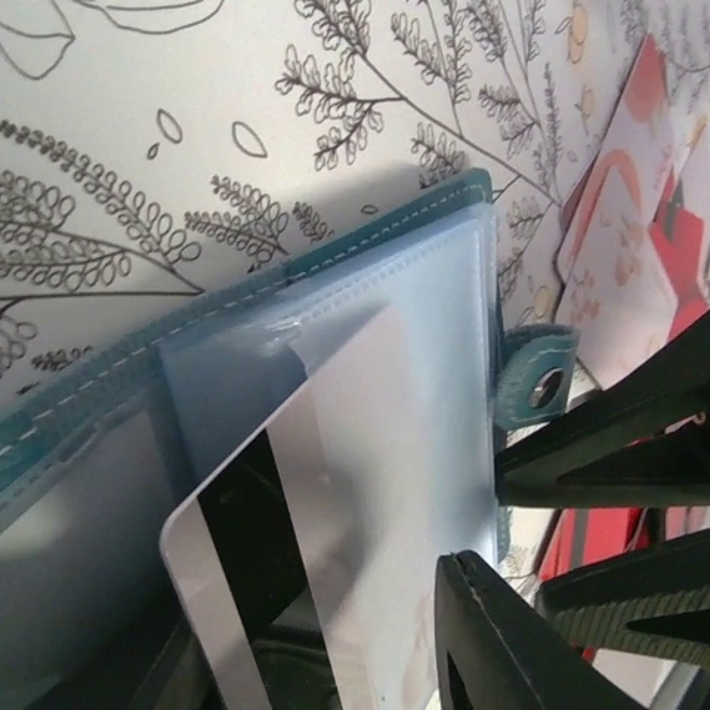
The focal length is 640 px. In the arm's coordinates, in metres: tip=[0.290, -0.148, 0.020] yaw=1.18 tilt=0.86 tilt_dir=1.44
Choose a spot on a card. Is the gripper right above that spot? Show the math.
Card: at (635, 151)
Going straight down, the gripper lands at: (318, 574)
Offset right in the picture ≈ 0.156 m
Offset up in the picture ≈ 0.068 m
Picture right, in the arm's axes = (cos(yaw), sin(yaw)) = (cos(1.18), sin(1.18)) = (0.381, 0.925)
Picture up, in the arm's axes = (-sin(yaw), cos(yaw)) = (-0.925, 0.381)
Move = offset right × picture right + offset up × picture up = 0.156 × (0.381, 0.925) + 0.068 × (-0.925, 0.381) = (-0.003, 0.170) m
Target = tip + move = (0.290, -0.148) + (-0.003, 0.170) = (0.287, 0.022) m
Distance to move = √((-0.003)² + 0.170²) = 0.170 m
Lined up (within 0.02 m)? 0.170 ≥ 0.02, so no
